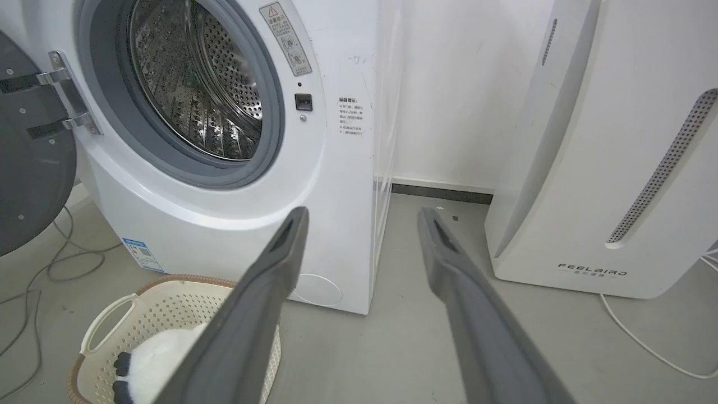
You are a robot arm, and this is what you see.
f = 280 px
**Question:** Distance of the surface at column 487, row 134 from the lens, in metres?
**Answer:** 0.807 metres

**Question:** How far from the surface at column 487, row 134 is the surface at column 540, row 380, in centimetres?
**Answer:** 86.1 centimetres

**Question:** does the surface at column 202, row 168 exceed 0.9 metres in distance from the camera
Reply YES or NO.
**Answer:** NO

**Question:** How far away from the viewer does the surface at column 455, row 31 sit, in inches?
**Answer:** 26.6 inches

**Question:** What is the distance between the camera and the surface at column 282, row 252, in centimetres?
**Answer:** 8.7 centimetres

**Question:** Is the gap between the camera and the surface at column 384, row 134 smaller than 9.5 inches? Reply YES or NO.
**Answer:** NO

